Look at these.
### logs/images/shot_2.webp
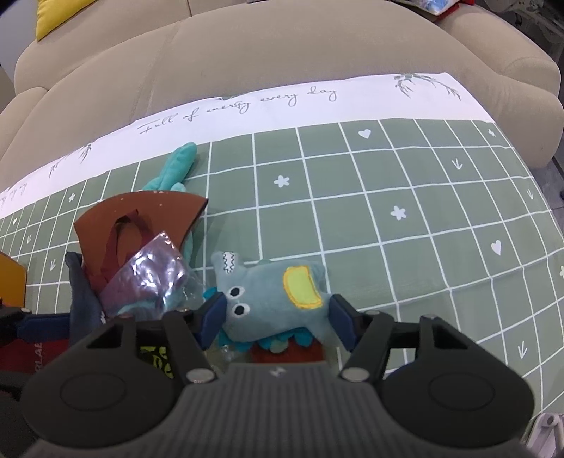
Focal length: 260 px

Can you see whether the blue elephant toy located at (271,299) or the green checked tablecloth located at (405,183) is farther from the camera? green checked tablecloth
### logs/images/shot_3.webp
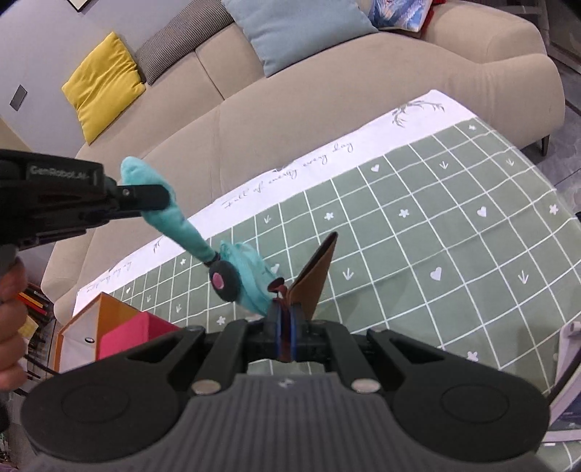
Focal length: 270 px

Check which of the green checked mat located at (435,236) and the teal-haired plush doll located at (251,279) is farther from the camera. green checked mat
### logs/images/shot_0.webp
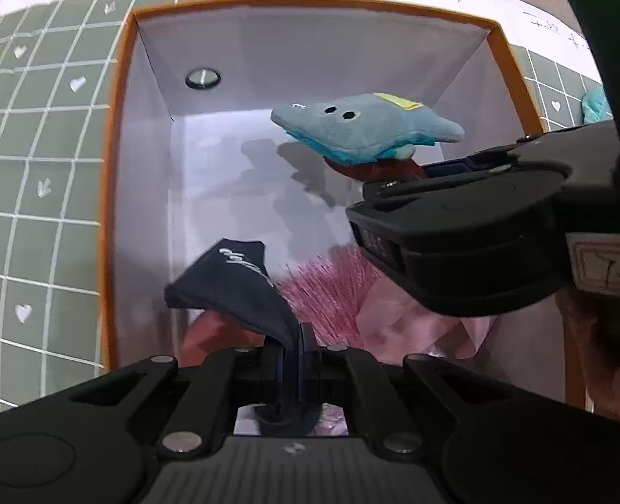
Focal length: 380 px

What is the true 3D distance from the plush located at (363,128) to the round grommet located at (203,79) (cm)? 11.8
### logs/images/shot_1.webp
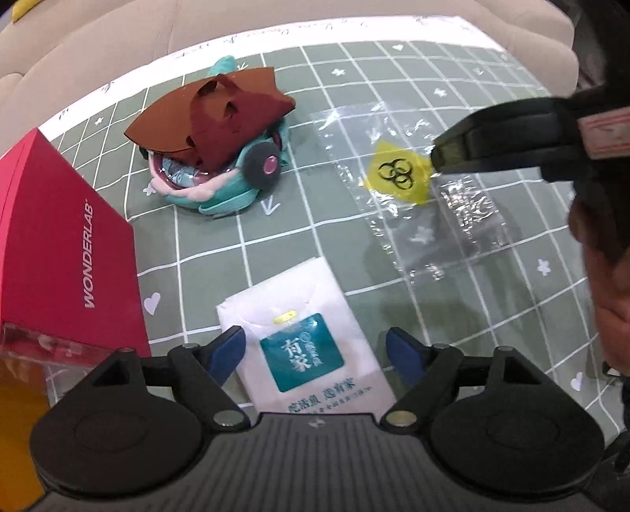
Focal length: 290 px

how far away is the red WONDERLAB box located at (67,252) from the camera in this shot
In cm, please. 10.6
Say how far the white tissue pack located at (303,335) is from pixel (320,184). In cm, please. 10.9
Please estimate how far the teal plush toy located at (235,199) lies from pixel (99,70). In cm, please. 46.2
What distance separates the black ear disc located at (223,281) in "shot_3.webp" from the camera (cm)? 21.3
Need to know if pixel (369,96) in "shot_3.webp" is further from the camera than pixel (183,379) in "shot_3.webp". yes
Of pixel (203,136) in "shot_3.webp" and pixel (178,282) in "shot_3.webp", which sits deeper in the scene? pixel (203,136) in "shot_3.webp"
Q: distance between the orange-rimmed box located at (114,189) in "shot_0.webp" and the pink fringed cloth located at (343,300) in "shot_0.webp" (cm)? 15.7
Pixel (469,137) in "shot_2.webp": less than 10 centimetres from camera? no
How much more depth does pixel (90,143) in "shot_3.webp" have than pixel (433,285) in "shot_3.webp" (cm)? 80.2
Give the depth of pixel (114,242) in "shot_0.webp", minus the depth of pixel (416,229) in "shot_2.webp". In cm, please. -6.1
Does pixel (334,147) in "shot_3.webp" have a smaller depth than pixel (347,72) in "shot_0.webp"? no
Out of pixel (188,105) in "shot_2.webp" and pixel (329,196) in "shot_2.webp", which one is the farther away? pixel (188,105) in "shot_2.webp"
